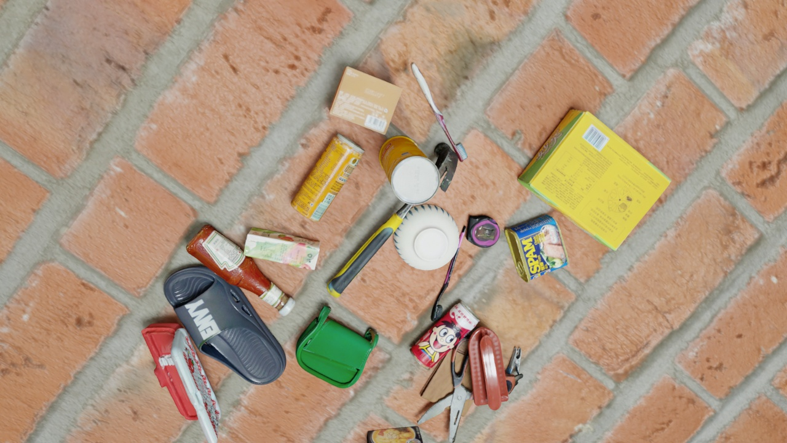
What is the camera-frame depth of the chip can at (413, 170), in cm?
87.2
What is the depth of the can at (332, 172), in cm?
94.1
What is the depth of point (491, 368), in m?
0.985
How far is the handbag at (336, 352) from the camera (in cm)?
101.7
